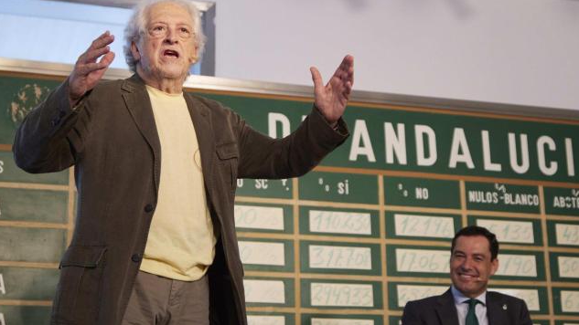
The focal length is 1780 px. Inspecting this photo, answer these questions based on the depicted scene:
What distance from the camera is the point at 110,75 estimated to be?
7640mm

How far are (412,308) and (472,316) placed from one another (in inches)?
9.9

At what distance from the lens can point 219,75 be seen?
824 cm

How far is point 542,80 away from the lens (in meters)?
9.38

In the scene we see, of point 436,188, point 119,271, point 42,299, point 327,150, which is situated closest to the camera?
point 119,271

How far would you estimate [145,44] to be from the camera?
460 centimetres

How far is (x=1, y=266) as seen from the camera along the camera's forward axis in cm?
698

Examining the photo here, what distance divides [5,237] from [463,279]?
190 cm

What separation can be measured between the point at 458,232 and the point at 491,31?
6.07 ft

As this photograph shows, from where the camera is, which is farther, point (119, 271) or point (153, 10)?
point (153, 10)

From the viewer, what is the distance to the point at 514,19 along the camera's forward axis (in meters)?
9.45

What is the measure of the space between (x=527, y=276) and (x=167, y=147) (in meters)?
4.49

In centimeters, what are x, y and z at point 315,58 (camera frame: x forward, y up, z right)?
(864, 50, 12)

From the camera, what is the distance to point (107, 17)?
8375 mm

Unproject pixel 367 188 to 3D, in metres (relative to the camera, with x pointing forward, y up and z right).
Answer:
(8.13, -0.12, 0.35)

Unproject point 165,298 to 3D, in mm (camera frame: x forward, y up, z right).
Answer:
(3926, -299, -274)

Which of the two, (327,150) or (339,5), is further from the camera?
(339,5)

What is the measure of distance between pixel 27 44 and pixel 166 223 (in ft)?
13.6

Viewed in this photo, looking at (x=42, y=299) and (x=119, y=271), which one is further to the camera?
(x=42, y=299)

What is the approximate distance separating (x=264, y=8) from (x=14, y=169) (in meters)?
1.84

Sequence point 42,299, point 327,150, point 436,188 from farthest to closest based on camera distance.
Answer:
1. point 436,188
2. point 42,299
3. point 327,150

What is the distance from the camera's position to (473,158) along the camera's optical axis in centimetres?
859

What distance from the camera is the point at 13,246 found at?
7.06m
